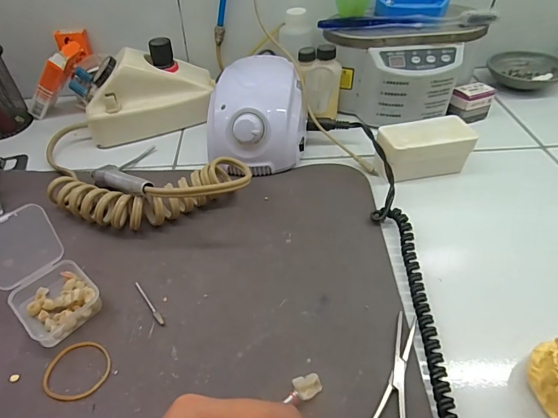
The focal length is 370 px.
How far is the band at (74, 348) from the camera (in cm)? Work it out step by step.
Endpoints: (44, 372), (111, 372)
Actual size ≈ 4.7 cm
Apparent size = 111 - 44 = 67 px
Distance = focal length · actual size / apparent size = 370 · 4.7 / 67 = 26.0 cm
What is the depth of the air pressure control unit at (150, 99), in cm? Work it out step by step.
Endpoints: (86, 118), (215, 81)
Actual size ≈ 17.0 cm
Apparent size = √((215 - 86)² + (118 - 81)²) = 134 px
Distance = focal length · actual size / apparent size = 370 · 17.0 / 134 = 46.9 cm
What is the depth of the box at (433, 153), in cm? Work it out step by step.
Endpoints: (384, 151), (477, 136)
Actual size ≈ 9.6 cm
Apparent size = √((477 - 384)² + (151 - 136)²) = 94 px
Distance = focal length · actual size / apparent size = 370 · 9.6 / 94 = 37.8 cm
